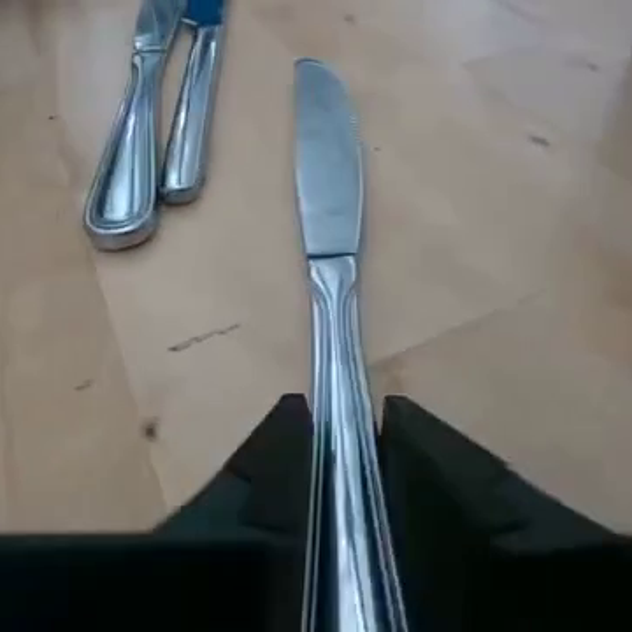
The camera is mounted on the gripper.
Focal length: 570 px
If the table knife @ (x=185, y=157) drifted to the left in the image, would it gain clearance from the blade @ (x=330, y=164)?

yes

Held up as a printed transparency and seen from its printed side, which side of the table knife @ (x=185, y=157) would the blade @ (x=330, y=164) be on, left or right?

right

